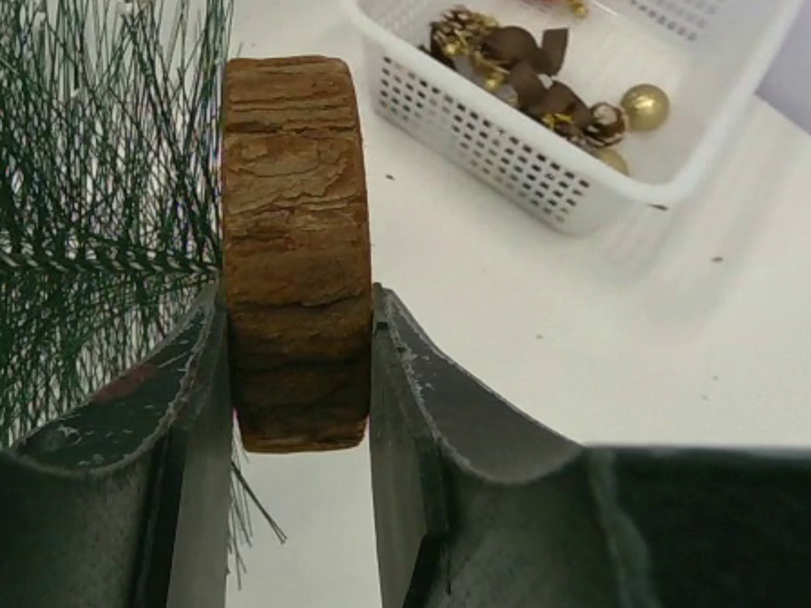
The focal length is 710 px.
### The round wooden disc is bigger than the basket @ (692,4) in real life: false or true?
False.

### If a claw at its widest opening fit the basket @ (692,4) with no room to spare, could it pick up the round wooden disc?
Yes.

